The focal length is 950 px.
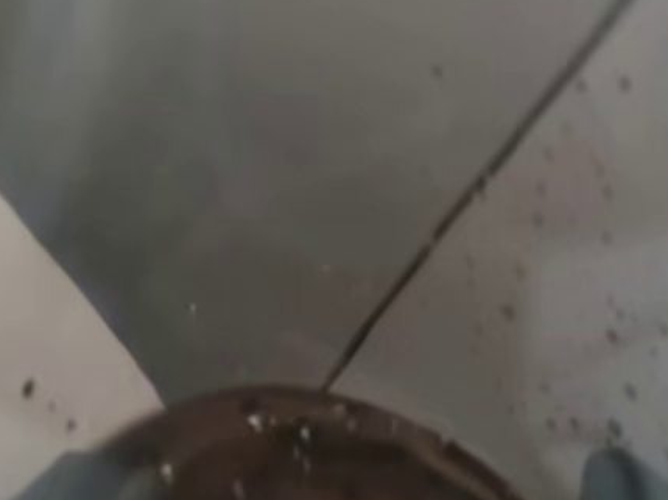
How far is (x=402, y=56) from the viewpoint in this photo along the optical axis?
14.13 inches

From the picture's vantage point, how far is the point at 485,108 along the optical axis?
0.352 m

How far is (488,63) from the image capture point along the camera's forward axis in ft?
1.133

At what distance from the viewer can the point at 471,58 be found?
347mm

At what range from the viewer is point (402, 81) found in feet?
1.190

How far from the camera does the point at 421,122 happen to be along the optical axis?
1.199 feet

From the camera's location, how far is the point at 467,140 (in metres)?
0.360

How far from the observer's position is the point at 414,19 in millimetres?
351

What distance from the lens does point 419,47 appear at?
0.354 metres
